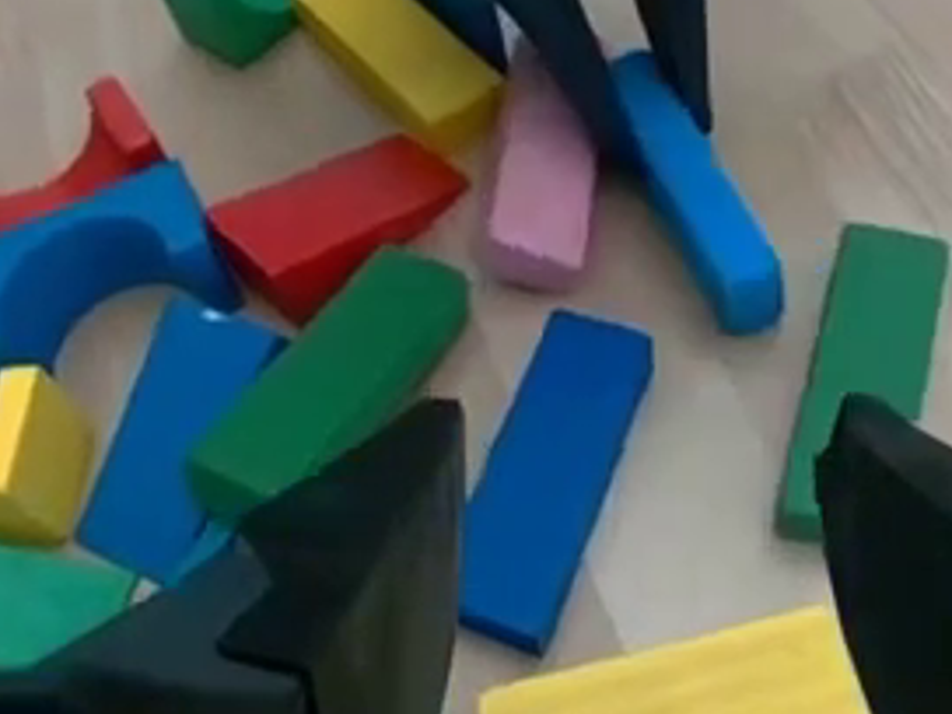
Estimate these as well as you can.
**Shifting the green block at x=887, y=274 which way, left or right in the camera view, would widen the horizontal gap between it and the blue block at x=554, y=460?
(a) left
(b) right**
(b) right

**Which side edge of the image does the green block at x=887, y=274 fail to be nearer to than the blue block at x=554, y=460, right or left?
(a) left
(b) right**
(a) left

